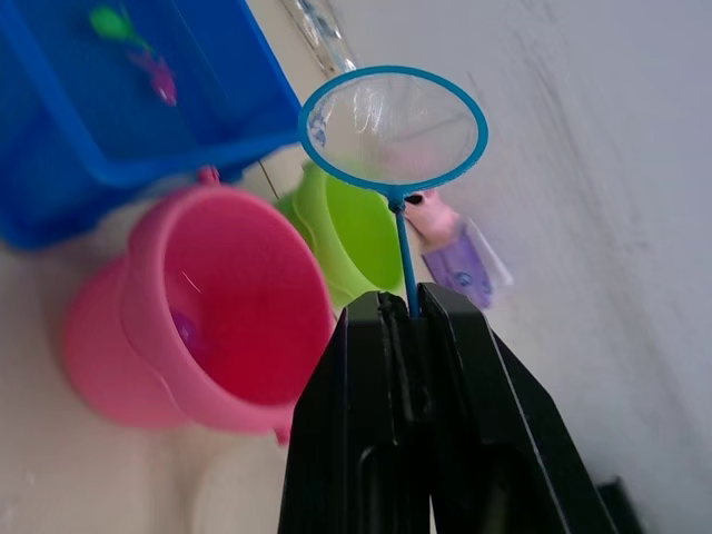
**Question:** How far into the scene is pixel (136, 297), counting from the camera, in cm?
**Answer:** 17.0 cm

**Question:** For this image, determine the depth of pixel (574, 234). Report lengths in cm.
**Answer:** 73.8 cm

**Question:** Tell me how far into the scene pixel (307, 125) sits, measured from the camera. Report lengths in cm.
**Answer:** 18.4 cm

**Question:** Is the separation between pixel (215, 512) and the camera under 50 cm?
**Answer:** yes

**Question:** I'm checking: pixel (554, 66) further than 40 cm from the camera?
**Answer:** yes

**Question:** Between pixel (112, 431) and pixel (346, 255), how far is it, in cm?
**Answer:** 16.8 cm

